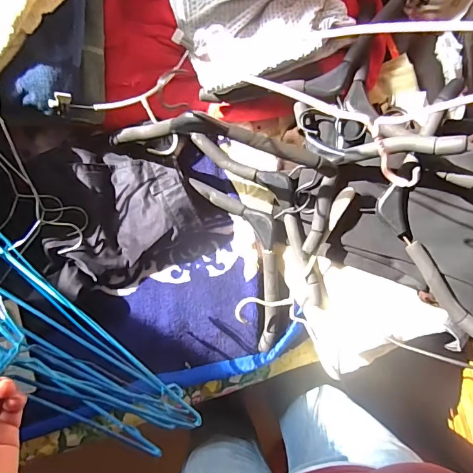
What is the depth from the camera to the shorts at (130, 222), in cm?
71.3
